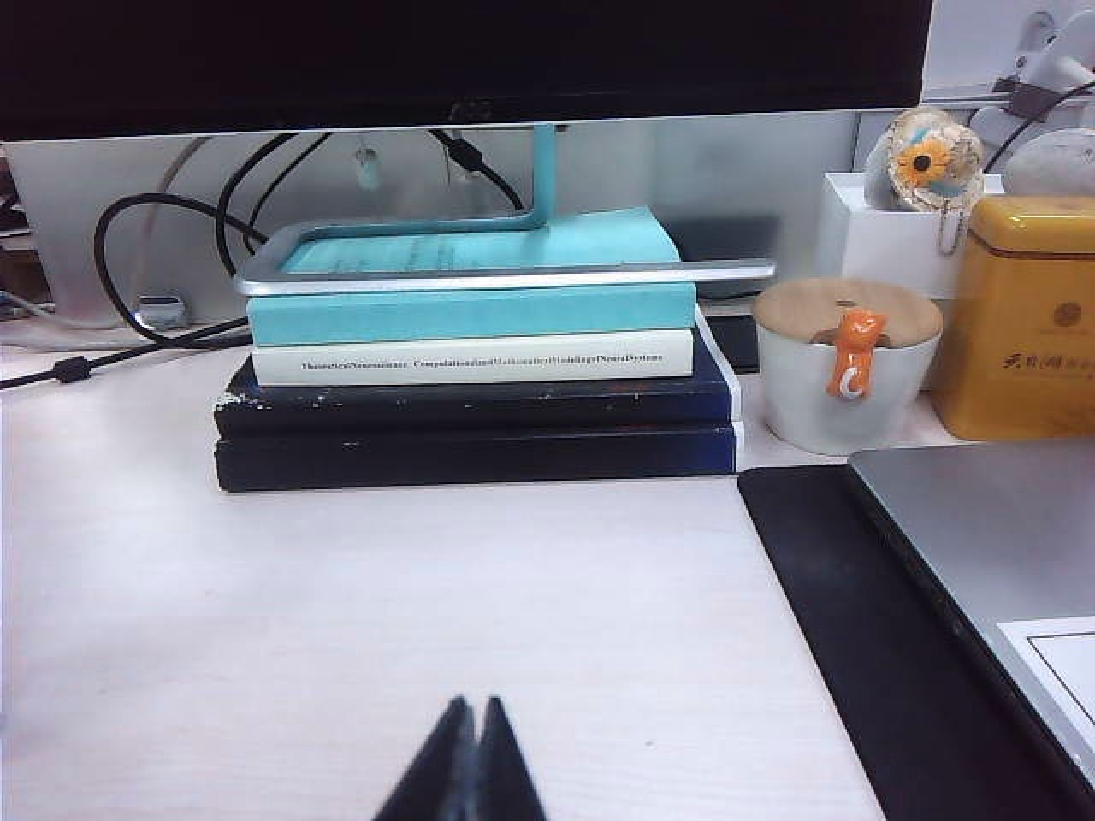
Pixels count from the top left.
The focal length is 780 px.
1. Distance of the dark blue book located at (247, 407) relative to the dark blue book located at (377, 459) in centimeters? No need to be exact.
8 centimeters
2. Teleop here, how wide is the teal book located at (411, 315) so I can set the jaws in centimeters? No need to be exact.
3 centimeters
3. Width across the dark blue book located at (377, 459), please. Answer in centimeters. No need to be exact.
3 centimeters
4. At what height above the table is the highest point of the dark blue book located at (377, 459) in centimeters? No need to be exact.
3 centimeters
